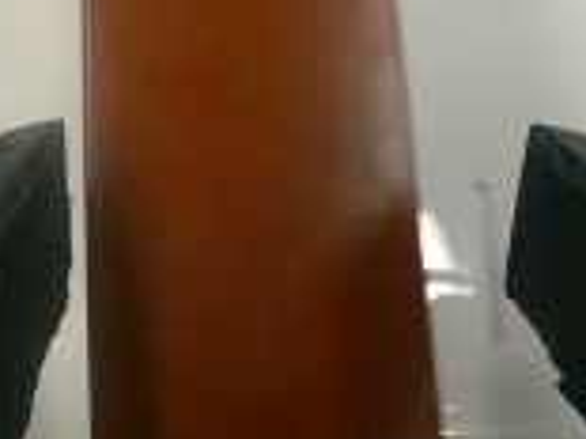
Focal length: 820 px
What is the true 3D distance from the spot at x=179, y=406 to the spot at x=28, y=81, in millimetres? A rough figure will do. Looks like 89 mm.
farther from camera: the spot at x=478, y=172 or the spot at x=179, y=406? The spot at x=478, y=172 is the more distant one.
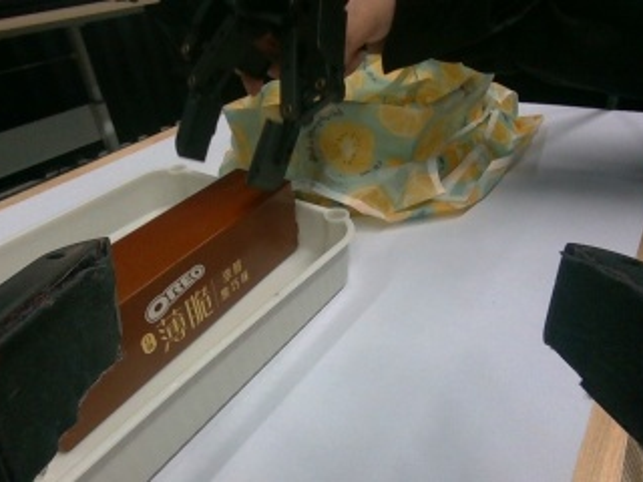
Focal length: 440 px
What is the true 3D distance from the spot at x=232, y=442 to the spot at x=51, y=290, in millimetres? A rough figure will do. Looks like 154 mm.
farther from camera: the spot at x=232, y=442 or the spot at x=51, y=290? The spot at x=232, y=442 is the more distant one.
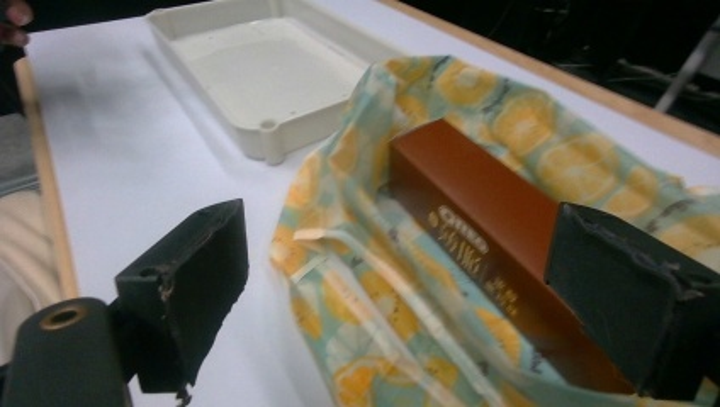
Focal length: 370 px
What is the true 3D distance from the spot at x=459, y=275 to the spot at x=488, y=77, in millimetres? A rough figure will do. Looks like 154 mm.
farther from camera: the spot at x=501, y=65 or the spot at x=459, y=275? The spot at x=501, y=65 is the more distant one.
